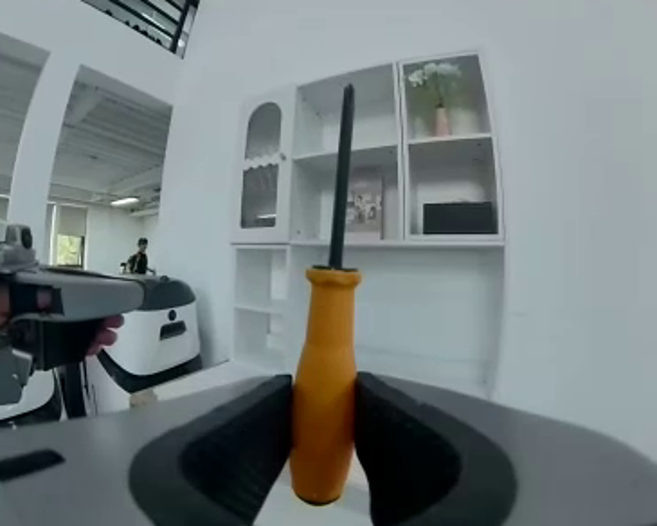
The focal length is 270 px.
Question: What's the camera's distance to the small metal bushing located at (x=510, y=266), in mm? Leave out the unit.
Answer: not found

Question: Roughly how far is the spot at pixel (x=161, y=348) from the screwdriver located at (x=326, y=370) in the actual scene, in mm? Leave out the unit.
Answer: 1297

